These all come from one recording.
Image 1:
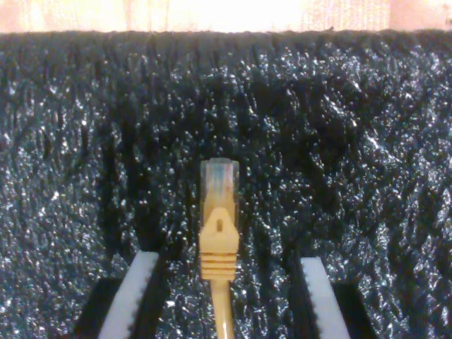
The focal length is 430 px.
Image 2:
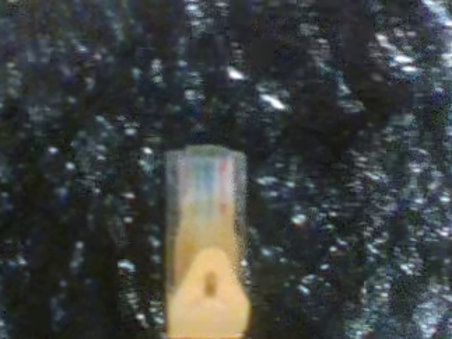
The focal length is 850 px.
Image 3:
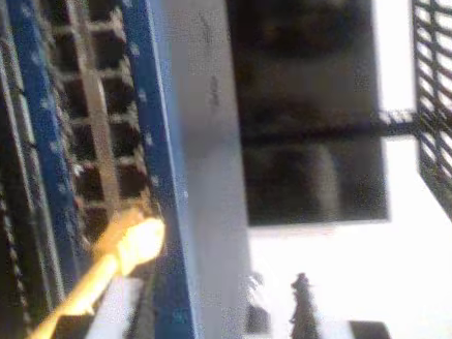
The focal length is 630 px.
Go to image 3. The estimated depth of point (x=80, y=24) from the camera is 0.188 metres.
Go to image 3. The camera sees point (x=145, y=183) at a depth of 0.203 metres.
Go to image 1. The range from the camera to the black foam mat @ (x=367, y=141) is 0.138 metres.
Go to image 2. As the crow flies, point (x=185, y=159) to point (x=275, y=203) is 0.018 metres.
